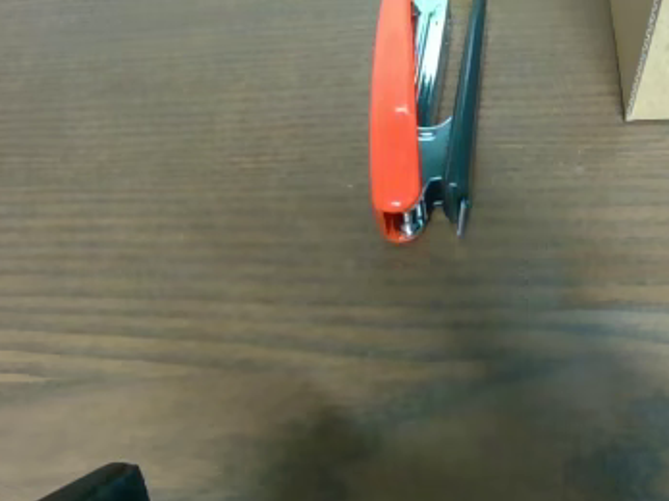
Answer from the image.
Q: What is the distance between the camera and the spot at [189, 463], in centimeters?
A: About 18.4 cm
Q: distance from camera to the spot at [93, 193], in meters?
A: About 0.242 m
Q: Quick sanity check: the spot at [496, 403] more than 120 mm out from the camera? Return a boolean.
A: True
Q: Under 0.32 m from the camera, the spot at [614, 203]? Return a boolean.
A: True
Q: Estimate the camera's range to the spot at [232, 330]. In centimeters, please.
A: About 20.2 cm
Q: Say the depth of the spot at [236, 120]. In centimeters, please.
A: About 24.5 cm
